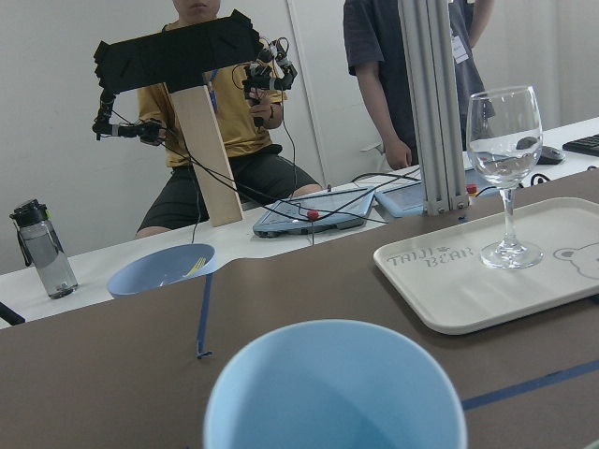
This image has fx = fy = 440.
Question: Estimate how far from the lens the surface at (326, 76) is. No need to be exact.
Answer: The surface at (326, 76) appears at a camera distance of 97 in.

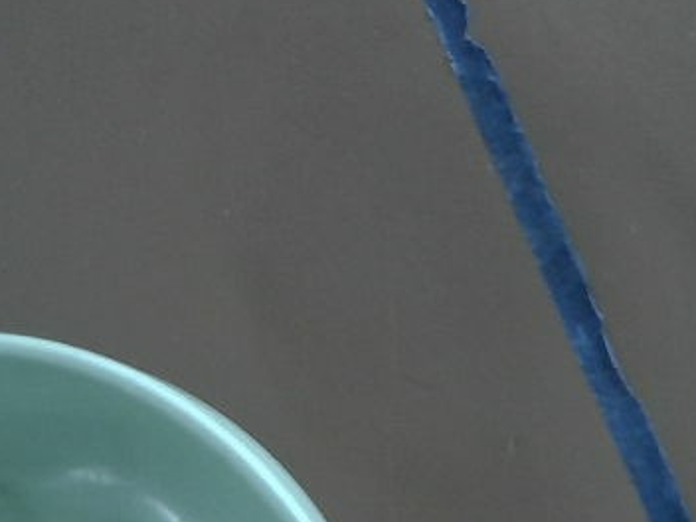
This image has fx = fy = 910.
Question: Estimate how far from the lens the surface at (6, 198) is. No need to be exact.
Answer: The surface at (6, 198) appears at a camera distance of 10 in.

